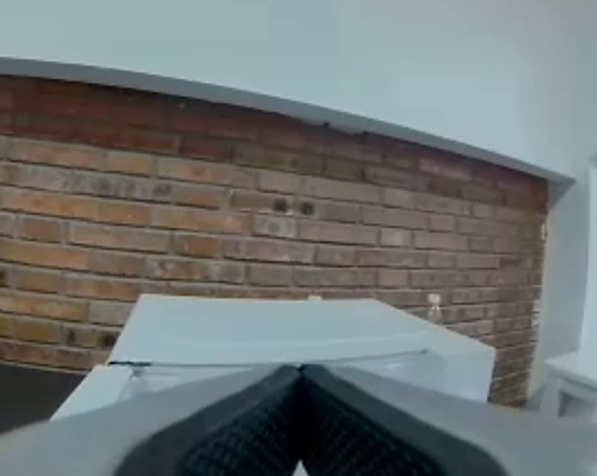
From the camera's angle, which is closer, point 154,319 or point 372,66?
point 154,319

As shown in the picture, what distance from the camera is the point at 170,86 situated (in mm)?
648

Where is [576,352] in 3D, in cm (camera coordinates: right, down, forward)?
(104.4, 45.3, 101.1)

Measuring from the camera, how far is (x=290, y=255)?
0.843 m

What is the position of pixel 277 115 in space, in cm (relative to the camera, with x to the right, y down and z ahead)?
(-5.4, -31.7, 81.3)

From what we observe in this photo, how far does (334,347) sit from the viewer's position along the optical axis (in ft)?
1.215

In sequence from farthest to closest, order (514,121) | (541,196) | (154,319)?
(541,196)
(514,121)
(154,319)

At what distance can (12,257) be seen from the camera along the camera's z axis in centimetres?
62.9

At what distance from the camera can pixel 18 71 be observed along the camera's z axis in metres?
0.544

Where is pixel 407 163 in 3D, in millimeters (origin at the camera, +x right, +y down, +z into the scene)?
(326, -222, 945)

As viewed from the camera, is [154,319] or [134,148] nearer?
[154,319]

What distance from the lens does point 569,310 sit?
1061 millimetres

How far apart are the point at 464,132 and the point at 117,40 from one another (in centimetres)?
89.9

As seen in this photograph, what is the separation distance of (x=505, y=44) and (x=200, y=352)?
125.5 cm

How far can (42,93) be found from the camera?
625 mm

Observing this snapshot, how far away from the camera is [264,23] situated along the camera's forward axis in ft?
2.146

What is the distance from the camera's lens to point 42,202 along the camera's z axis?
25.52 inches

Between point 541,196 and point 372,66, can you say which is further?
point 541,196

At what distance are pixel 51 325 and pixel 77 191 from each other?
321mm

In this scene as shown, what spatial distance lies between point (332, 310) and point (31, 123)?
0.785m

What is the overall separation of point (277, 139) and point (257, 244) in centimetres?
27.4

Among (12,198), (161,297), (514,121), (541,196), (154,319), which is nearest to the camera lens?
(154,319)

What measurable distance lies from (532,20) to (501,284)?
1.026 m
